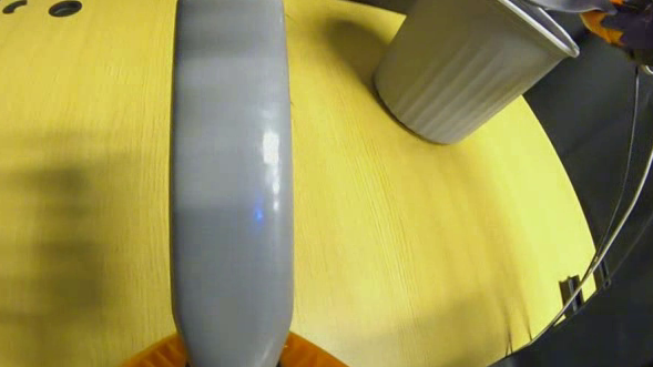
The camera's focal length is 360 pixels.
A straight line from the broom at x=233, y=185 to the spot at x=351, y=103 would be sixteen inches long.
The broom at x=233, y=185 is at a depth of four inches.
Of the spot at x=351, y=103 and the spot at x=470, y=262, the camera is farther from the spot at x=351, y=103.
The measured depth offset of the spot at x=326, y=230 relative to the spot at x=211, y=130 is ten inches.
